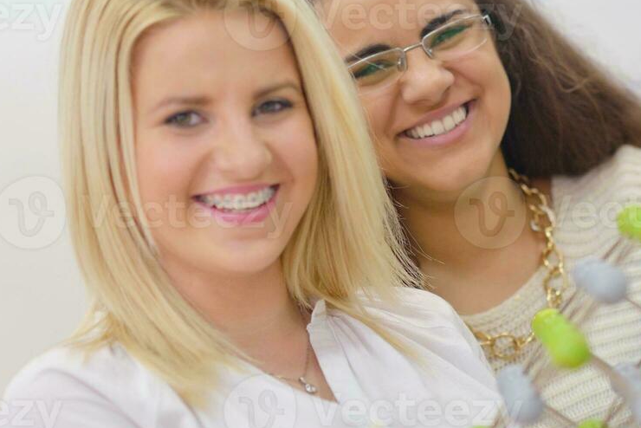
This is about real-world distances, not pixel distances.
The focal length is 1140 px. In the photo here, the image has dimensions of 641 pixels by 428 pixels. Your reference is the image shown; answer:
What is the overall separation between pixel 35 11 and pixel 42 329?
0.45m

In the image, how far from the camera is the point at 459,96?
4.91ft

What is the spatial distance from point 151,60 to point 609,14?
1.06 m

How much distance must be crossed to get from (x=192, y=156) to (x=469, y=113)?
0.57 metres

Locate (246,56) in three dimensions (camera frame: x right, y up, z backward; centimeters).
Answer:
(-7, 15, -108)

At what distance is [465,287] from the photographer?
5.08 feet

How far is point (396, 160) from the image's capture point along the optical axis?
151 cm

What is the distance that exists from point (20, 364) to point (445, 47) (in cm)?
74

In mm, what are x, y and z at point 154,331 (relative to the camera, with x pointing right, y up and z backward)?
(-157, -111, -1080)

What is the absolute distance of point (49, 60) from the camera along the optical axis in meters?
1.64

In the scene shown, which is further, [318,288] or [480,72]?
[480,72]

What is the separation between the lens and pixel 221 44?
1.07 meters

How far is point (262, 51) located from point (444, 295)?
56cm

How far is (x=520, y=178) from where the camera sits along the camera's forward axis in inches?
65.7

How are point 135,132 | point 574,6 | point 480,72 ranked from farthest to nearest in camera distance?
1. point 574,6
2. point 480,72
3. point 135,132

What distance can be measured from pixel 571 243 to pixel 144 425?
29.9 inches

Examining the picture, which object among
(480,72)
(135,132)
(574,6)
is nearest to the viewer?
(135,132)

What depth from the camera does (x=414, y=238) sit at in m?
1.61

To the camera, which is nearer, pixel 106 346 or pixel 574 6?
pixel 106 346

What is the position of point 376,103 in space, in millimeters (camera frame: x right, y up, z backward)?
(72, 142, -1473)

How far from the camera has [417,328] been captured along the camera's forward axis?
1.27 meters

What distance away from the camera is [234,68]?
1070 mm

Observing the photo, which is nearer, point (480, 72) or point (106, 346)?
point (106, 346)
